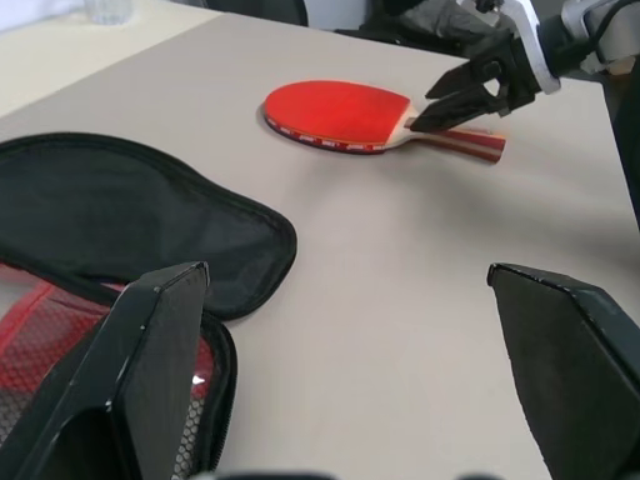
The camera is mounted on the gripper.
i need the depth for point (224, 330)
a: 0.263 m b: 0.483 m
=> a
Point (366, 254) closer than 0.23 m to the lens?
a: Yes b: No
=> b
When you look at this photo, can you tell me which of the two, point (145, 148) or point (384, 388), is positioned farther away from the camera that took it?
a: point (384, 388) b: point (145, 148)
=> b
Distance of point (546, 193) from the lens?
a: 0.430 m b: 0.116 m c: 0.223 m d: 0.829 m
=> a
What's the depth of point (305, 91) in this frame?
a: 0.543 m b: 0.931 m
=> a
